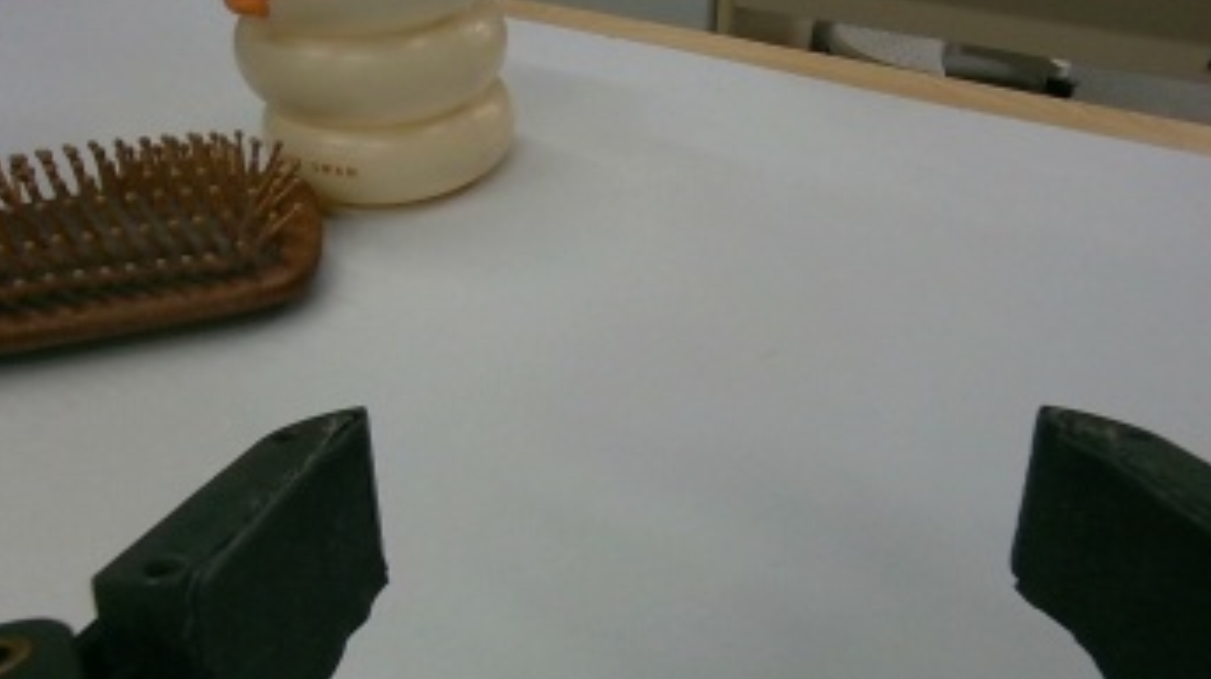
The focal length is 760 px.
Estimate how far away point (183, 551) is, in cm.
6.5
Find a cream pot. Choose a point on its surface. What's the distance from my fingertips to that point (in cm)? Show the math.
Where the fingertips would meet: at (691, 440), depth ≈ 11.2 cm
Cream pot: at (372, 96), depth ≈ 26.8 cm
Forward = object depth - fingertip depth = 26.8 - 11.2 = 15.6 cm
Right of the fingertips ≈ -10.1 cm
Down from the fingertips ≈ -11.3 cm
Distance = √(forward² + right² + down²) = √(15.6² + (-10.1)² + (-11.3)²) = 21.7 cm
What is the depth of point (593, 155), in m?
0.336
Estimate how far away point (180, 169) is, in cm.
26.3
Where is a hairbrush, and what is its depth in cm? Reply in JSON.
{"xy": [103, 267], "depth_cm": 23.7}
